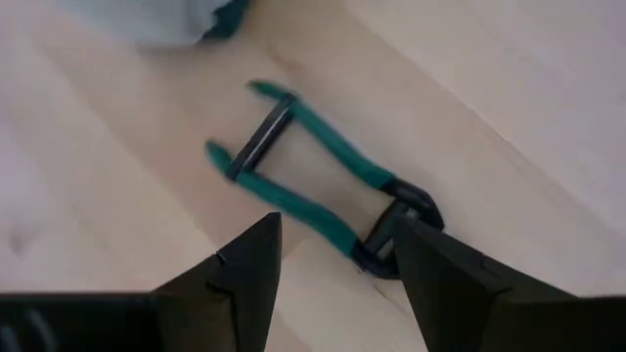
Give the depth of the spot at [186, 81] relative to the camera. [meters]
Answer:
0.180 meters
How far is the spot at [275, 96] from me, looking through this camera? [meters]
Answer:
0.168 meters
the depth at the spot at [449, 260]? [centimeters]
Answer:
7.3 centimeters
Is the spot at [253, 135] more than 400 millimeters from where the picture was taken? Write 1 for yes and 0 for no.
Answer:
0
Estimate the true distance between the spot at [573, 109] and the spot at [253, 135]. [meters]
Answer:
0.155 meters
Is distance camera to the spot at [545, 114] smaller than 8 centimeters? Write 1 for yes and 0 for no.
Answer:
0
